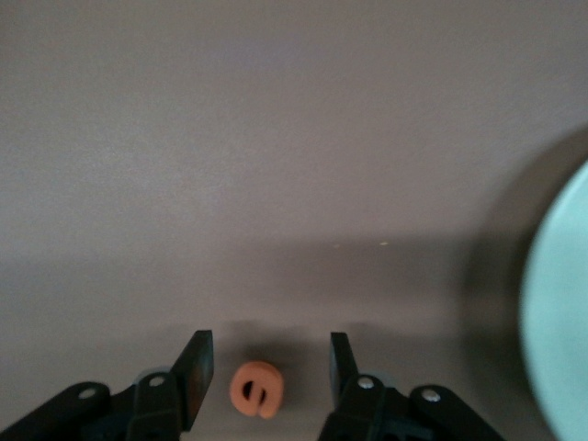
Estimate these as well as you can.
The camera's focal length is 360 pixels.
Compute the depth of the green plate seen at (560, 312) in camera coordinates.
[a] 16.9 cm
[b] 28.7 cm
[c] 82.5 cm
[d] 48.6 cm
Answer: a
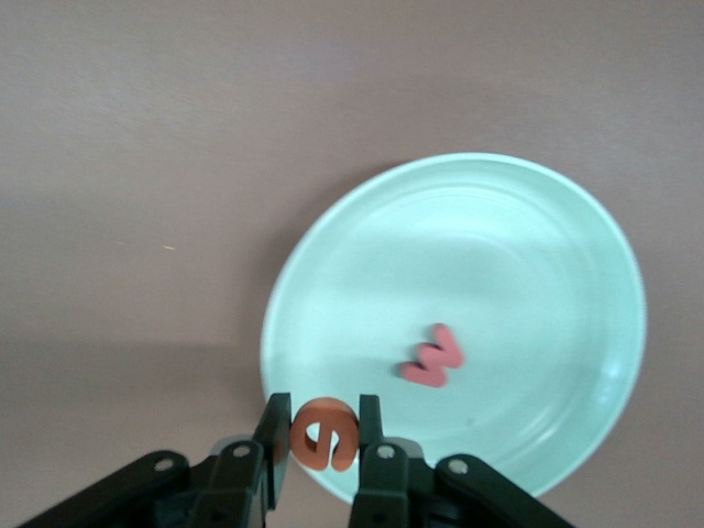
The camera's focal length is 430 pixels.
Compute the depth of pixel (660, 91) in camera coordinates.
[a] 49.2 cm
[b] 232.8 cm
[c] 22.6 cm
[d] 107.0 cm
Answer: c
